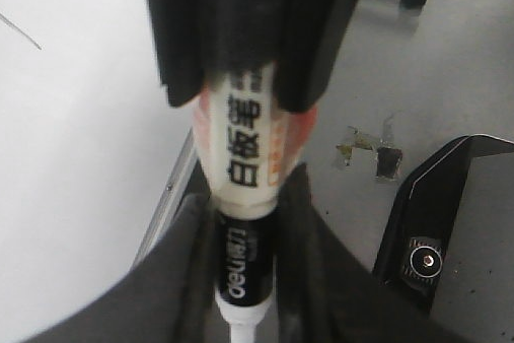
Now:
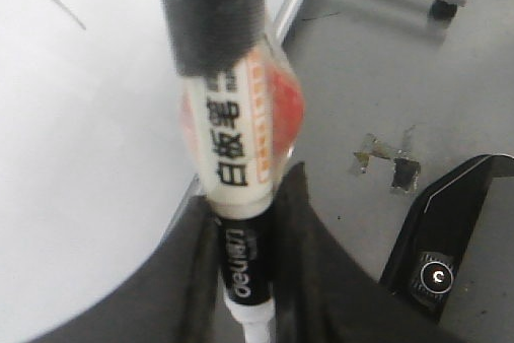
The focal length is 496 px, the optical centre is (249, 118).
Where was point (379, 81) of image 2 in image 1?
[356, 73]
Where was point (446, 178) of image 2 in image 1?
[428, 163]
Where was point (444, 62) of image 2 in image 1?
[418, 49]
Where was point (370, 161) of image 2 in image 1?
[353, 153]
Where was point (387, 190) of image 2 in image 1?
[372, 180]
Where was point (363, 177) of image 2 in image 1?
[347, 169]
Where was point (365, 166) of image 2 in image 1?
[348, 159]
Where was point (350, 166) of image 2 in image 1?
[334, 160]
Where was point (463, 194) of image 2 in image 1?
[446, 177]
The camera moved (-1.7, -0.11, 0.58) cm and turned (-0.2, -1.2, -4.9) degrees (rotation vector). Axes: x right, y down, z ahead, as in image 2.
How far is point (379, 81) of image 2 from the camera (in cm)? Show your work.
Match in image 1: (356, 73)
Lens distortion: small
Corrected for the turn = (356, 73) rotated by (0.2, 1.2, 4.9) degrees = (370, 81)
Shift in x = 370 - 379 = -9 px, too small to triangulate
Estimated depth ~ 117.2 cm
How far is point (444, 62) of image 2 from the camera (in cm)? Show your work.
Match in image 1: (418, 49)
Lens distortion: small
Corrected for the turn = (418, 49) rotated by (0.2, 1.2, 4.9) degrees = (435, 62)
Shift in x = 435 - 444 = -9 px, too small to triangulate
Estimated depth ~ 116.0 cm
